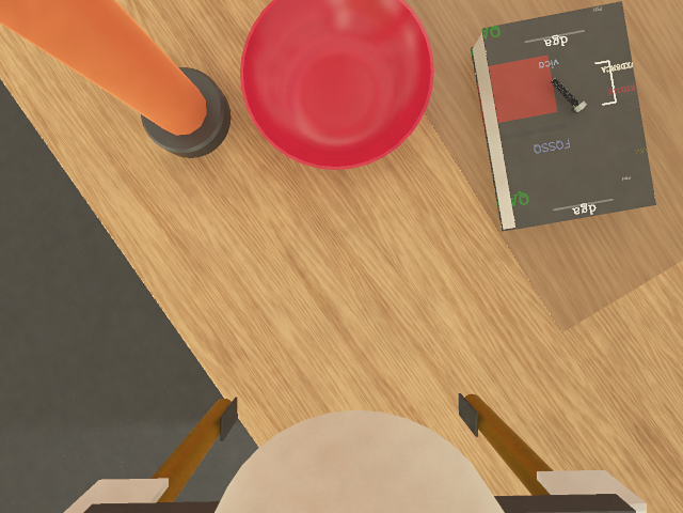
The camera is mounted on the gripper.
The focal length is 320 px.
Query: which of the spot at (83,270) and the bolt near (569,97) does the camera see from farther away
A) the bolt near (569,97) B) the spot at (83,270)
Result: B)
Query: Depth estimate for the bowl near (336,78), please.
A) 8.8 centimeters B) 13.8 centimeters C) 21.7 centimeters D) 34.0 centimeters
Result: D)
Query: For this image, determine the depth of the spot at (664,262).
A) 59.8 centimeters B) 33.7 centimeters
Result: B)
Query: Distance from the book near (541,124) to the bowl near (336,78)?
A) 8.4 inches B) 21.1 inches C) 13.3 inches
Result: A)
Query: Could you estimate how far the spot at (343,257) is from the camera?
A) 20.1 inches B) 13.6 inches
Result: B)
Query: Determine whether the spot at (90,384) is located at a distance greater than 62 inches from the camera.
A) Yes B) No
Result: B)
